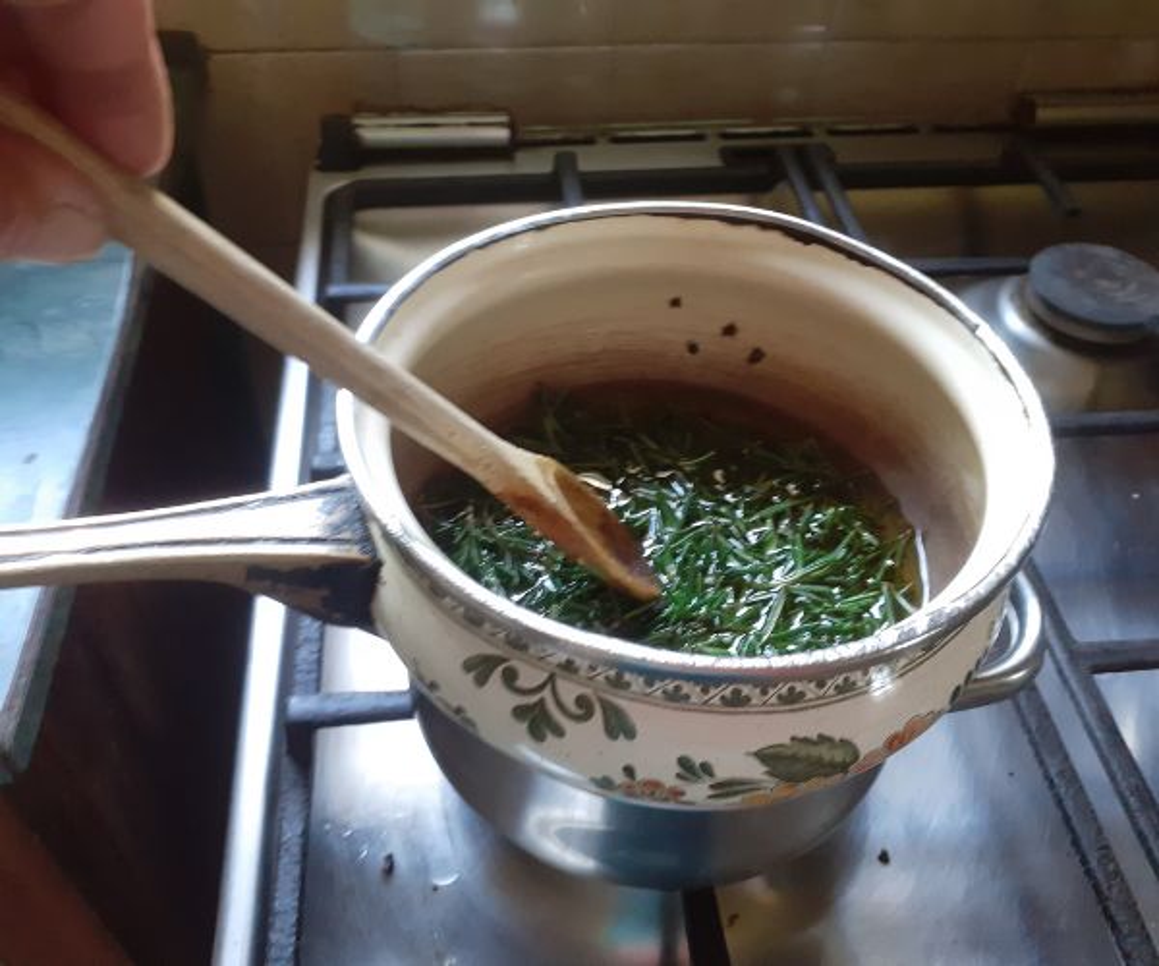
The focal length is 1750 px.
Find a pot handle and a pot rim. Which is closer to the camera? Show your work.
Pot handle: pixel (1009, 652), depth ~ 47.9 cm
Pot rim: pixel (678, 659), depth ~ 38.7 cm
Depths: 38.7 < 47.9
Closer to the camera: pot rim
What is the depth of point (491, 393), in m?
0.535
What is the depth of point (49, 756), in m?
0.566
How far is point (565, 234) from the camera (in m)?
0.496
